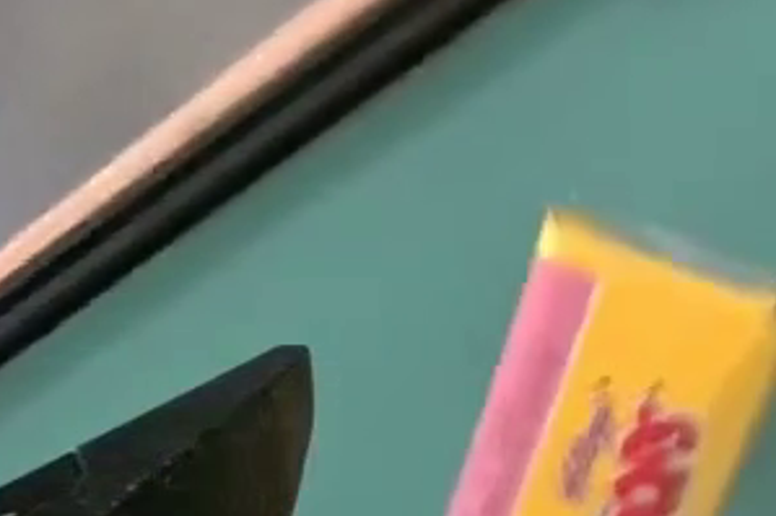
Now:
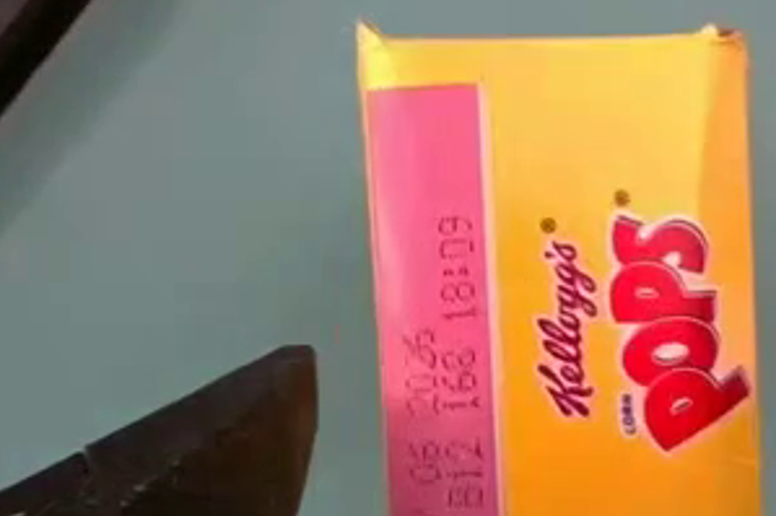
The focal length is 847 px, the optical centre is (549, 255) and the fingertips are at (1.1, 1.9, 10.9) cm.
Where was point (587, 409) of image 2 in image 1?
[581, 501]
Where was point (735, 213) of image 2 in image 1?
[731, 428]
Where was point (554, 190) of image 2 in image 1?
[617, 362]
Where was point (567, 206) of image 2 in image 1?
[621, 374]
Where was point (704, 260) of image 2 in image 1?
[693, 449]
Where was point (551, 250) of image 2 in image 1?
[600, 396]
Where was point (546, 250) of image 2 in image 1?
[597, 395]
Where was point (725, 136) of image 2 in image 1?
[744, 377]
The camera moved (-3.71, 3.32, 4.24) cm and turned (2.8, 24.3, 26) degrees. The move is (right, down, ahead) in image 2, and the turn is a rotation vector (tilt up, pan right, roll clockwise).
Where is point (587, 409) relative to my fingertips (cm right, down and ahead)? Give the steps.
Same point in image 1: (581, 501)
Lens distortion: small
With the camera's turn undone = (581, 501) rotated by (-2.8, -24.3, -26) degrees = (343, 601)
Parallax in x = 343 - 587 = -244 px
Pixels from centre = 343 - 549 = -206 px
Depth = (focal length × move right - pixels from centre × move ahead) / parallax = (847 × (-3.71) - (-206) × 4.24) / (-244) = (-3142.37 - (-873.44)) / (-244) = -2268.93 / (-244) = 9.3 cm
Right of the camera = (x - centre x) × depth / focal length = (587 - 549) × 9.3 / 847 = 0.4 cm
Down from the camera = (y - centre y) × depth / focal length = (409 - 255) × 9.3 / 847 = 1.7 cm
From the fingertips = (right, down, depth) - fingertips = (0.4, 1.7, 9.3) - (1.1, 1.9, 10.9) = (-0.7, -0.2, -1.6) cm
Would closing now pinch that exact spot? yes
